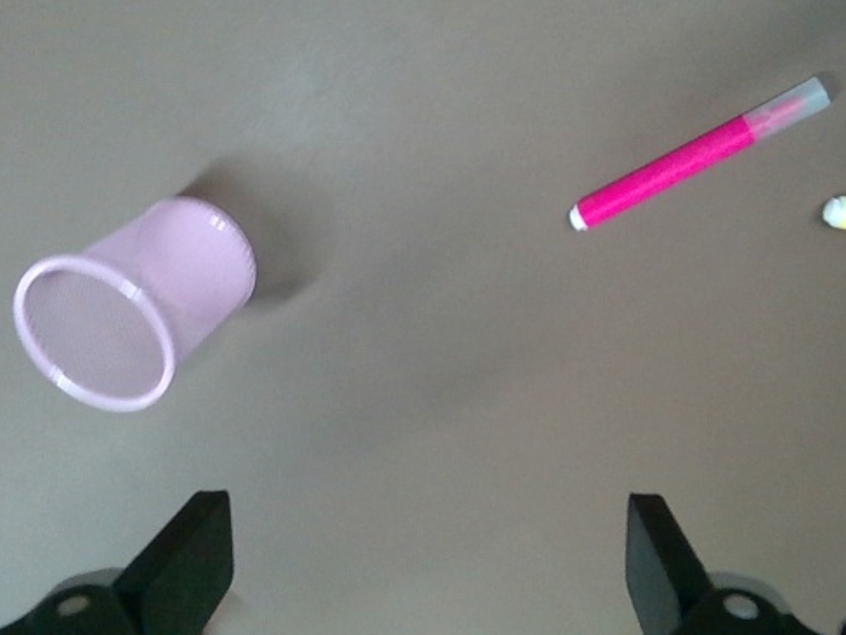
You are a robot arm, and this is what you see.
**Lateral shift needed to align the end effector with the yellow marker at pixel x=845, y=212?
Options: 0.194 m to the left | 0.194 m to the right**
0.194 m to the right

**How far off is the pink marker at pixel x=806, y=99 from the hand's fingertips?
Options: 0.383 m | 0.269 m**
0.269 m

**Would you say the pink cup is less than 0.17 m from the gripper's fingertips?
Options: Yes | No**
No

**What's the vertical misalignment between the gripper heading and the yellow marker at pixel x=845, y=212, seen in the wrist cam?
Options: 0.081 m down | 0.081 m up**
0.081 m up

